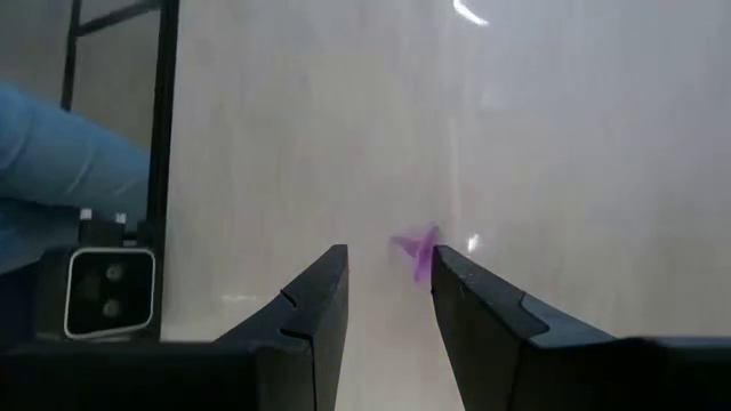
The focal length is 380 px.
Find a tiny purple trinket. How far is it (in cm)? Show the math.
Location: (419, 251)
Endpoints: (416, 236), (427, 278)
Apparent size = sqrt((427 - 416)**2 + (278 - 236)**2) = 43 px
Actual size ~ 1.8 cm
Distance from the camera = focal length * actual size / apparent size = 380 * 1.8 / 43 = 15.9 cm
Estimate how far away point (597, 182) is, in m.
0.140
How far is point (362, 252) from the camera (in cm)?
17.2
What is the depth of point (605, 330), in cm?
13.3
